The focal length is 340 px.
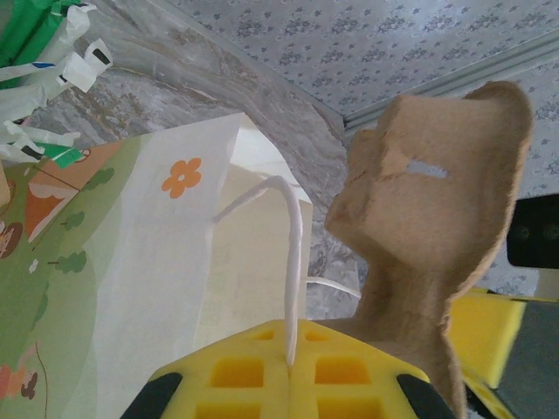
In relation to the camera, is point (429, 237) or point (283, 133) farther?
point (283, 133)

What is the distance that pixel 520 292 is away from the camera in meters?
0.662

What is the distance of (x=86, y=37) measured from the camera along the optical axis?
1.371ft

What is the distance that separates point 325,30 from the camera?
63.1 centimetres

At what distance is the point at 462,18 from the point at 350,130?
15.34 inches

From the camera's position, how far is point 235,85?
0.612 meters

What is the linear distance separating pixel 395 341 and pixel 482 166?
7.3cm

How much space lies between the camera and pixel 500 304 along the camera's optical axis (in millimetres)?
133

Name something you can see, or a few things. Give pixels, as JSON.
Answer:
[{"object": "white paper bag", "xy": [166, 287]}]

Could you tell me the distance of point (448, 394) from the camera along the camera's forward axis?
4.40 inches

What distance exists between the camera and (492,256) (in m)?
0.115

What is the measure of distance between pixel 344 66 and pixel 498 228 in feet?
2.300

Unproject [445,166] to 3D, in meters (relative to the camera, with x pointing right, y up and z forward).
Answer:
(0.062, 0.017, 0.130)

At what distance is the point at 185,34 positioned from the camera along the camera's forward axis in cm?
54.5

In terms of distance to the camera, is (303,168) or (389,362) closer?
(389,362)

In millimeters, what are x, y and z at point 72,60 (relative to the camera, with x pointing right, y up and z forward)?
(-116, 82, 187)

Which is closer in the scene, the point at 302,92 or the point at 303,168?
the point at 303,168
